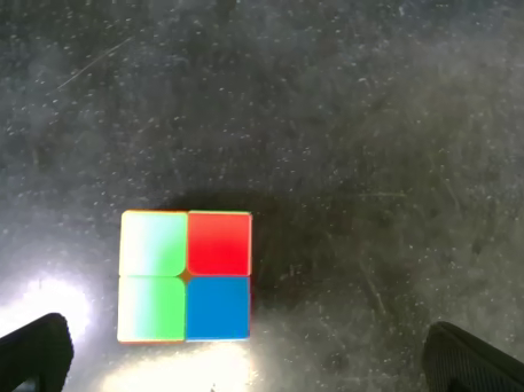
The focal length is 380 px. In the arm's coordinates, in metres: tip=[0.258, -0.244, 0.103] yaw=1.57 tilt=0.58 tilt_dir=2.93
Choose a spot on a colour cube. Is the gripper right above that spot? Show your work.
Colour cube: at (186, 276)
Spot straight below the gripper: (232, 296)
Offset right in the picture ~ -0.018 m
Offset up in the picture ~ 0.007 m
Picture right, in the arm's axes = (cos(yaw), sin(yaw)) = (cos(1.57), sin(1.57)) = (0.001, 1.000)
Picture up, in the arm's axes = (-sin(yaw), cos(yaw)) = (-1.000, 0.001)
Move = offset right * picture right + offset up * picture up = -0.018 * (0.001, 1.000) + 0.007 * (-1.000, 0.001) = (-0.007, -0.018) m
Goal = tip + move = (0.258, -0.244) + (-0.007, -0.018) = (0.251, -0.262) m
Length of the move = sqrt((-0.007)**2 + (-0.018)**2) = 0.019 m
Lined up (within 0.02 m)? 0.019 < 0.02, so yes
